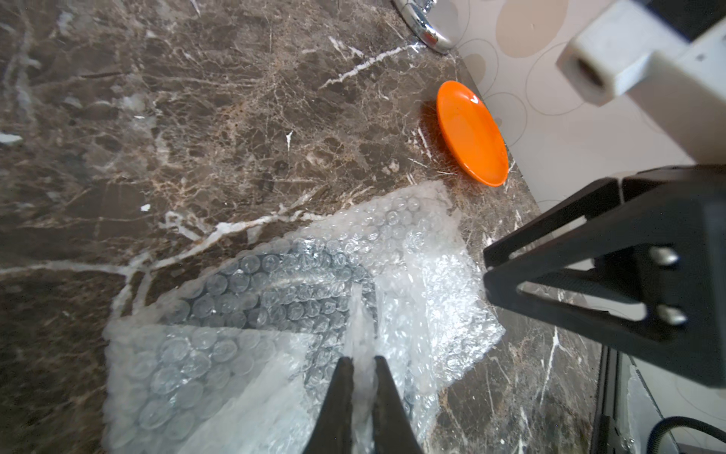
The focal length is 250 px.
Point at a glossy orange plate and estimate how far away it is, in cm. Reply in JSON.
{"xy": [471, 133], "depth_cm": 36.5}
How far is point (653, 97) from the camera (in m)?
0.109
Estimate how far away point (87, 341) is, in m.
0.110
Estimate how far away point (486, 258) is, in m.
0.169
